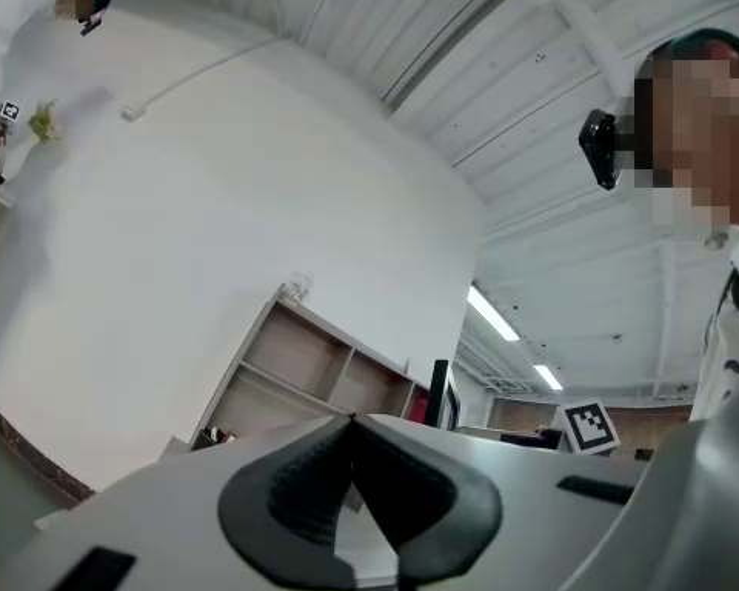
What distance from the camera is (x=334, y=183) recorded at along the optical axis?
1.056m

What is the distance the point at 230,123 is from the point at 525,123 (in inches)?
70.09

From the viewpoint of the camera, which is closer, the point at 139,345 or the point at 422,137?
the point at 139,345

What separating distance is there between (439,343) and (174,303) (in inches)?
47.47

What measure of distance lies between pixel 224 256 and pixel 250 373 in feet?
1.401

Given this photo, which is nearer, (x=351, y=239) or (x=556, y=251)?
(x=351, y=239)

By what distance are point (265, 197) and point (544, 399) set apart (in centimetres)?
645.2

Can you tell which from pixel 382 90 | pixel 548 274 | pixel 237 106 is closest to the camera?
pixel 237 106

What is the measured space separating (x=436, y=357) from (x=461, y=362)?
3.871m

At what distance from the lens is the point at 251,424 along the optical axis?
671mm

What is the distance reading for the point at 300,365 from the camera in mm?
808

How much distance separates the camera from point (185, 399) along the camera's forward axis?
575mm

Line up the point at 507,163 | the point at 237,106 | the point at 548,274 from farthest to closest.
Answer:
the point at 548,274 > the point at 507,163 > the point at 237,106

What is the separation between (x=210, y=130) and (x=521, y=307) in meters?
3.521

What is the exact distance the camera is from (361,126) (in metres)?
1.248

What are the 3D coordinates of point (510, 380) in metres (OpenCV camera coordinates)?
(3.221, 1.901, 4.702)

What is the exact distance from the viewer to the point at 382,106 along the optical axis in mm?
1427

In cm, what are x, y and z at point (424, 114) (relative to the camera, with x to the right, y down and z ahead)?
(41.7, -132.0, 145.3)

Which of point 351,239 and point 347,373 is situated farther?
point 351,239

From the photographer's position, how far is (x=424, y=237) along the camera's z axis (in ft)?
4.318

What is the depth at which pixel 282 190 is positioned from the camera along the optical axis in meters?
0.904

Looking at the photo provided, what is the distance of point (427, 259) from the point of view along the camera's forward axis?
129.4 centimetres

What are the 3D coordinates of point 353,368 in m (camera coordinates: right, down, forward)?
(-0.063, 0.296, 0.907)
